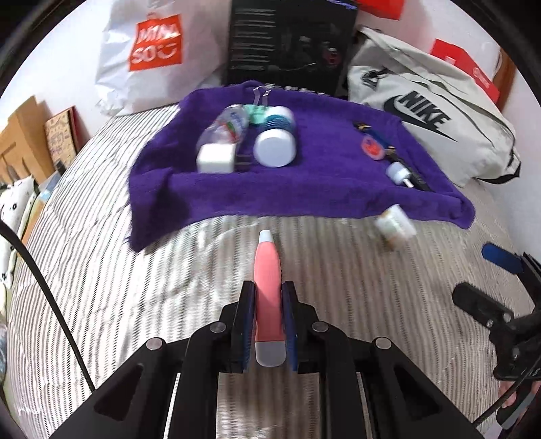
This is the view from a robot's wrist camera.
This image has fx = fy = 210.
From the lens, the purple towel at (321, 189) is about 146 mm away.
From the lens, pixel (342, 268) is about 149 mm away.
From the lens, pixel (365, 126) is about 266 mm away.
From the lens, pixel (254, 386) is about 97 mm away.
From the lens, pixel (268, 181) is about 140 mm away.
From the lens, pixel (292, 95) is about 256 mm away.
